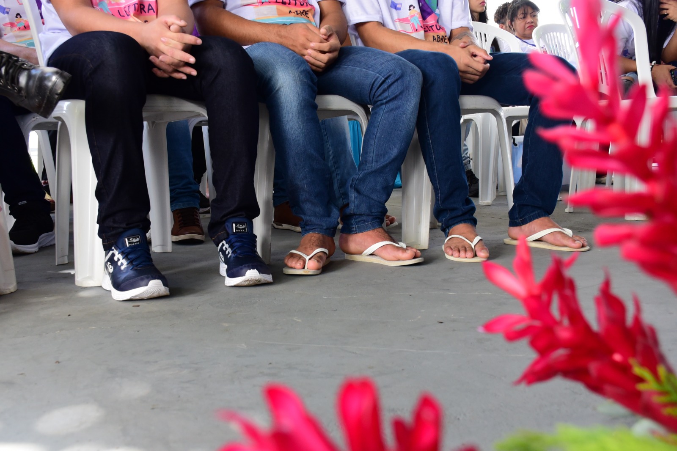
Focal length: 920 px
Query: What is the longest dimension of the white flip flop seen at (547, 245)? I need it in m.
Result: 0.262
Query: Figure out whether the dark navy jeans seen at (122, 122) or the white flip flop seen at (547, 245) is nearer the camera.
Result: dark navy jeans
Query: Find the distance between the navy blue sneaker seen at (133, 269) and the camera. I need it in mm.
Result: 2327
